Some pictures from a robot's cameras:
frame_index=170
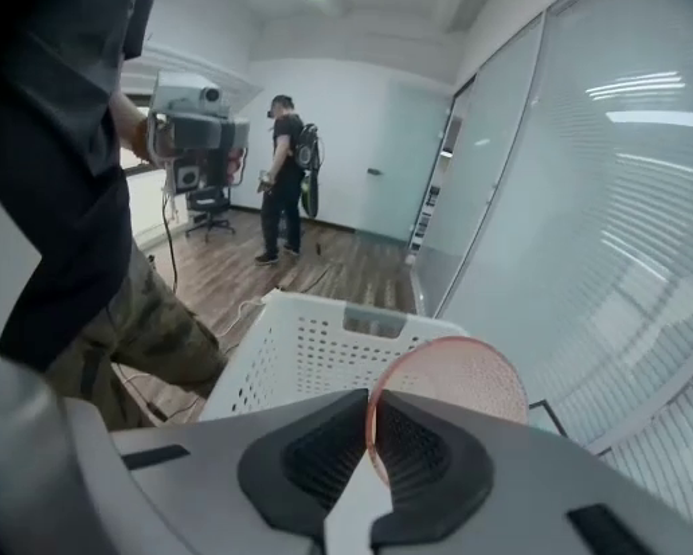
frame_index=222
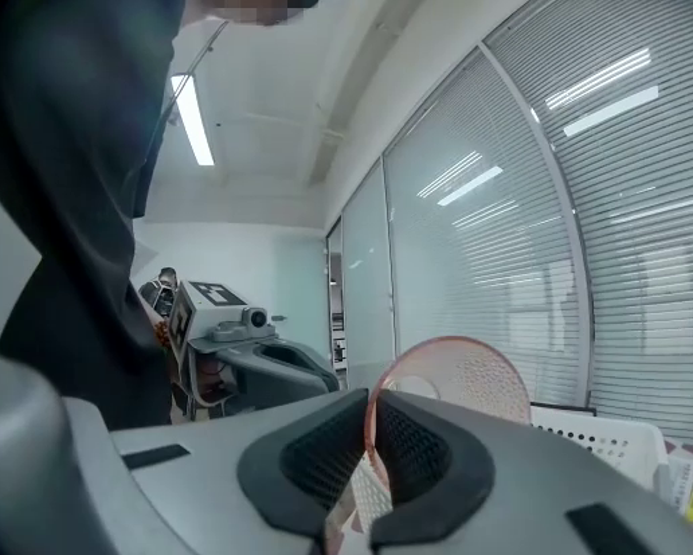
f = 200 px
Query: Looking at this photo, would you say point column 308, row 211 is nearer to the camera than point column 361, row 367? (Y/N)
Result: N.
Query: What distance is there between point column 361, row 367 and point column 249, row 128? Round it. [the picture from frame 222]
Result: Approx. 3.4 metres.
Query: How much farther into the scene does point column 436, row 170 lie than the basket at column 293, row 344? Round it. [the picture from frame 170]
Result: Approx. 2.3 metres.
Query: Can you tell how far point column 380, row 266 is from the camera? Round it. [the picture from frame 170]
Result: Approx. 2.5 metres.
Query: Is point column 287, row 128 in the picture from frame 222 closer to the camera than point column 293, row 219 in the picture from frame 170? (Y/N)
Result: N.
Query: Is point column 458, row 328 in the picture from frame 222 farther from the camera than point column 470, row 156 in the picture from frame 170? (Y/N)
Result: N.
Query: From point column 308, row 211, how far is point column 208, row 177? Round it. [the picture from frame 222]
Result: Approx. 1.8 metres.
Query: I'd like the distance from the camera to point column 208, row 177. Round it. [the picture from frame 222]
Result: Approx. 3.1 metres.
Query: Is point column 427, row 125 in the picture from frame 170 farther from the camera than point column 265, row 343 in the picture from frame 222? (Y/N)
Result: Y.
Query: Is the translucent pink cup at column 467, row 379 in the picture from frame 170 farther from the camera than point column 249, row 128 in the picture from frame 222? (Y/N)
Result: N.
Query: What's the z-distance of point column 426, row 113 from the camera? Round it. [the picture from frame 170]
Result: Approx. 2.3 metres.
